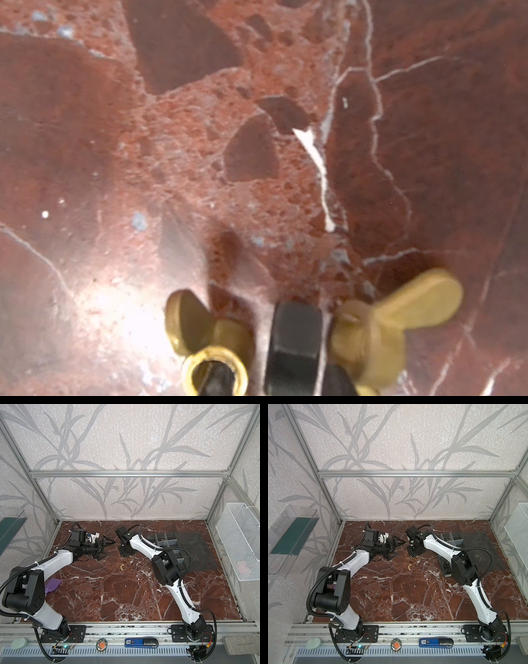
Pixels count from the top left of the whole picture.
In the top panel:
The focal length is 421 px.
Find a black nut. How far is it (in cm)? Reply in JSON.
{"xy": [294, 358], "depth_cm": 9.6}
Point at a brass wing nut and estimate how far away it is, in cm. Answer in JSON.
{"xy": [395, 311], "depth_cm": 10.5}
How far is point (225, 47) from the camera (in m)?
0.11
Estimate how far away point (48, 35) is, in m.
0.11
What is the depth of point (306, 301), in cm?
11.5
